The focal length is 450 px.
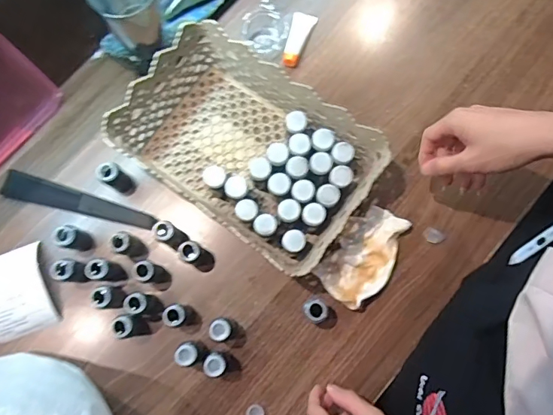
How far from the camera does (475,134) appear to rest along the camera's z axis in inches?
17.16

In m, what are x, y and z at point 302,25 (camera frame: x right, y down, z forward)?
(0.037, -0.259, 0.644)

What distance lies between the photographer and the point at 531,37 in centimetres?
64.3

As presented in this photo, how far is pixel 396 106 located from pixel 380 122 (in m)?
0.030

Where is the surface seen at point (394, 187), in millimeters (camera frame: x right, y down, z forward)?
(157, -26, 598)

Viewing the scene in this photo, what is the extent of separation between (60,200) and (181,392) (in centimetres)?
29.4

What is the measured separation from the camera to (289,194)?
547 mm

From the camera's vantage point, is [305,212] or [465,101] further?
[465,101]

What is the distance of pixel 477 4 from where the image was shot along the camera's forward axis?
0.654m

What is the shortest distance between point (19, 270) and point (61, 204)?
0.097 metres

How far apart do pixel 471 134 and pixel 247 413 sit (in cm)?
40.3

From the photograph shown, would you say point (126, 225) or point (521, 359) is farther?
point (126, 225)

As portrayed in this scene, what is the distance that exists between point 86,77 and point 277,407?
1.695 ft

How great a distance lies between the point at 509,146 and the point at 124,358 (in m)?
0.497

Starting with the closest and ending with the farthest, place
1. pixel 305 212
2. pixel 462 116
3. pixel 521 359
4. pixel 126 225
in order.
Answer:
pixel 521 359
pixel 462 116
pixel 305 212
pixel 126 225

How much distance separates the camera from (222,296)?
57.7 centimetres

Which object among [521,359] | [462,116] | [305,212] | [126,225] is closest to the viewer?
[521,359]

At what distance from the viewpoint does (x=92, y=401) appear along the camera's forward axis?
19.25 inches

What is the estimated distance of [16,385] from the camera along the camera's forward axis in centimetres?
46.7

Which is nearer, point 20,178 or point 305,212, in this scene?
point 305,212

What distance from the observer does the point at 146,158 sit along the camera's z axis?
0.615 m

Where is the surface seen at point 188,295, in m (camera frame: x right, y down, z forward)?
(-0.113, 0.113, 0.580)

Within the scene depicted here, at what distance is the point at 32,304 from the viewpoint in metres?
0.563
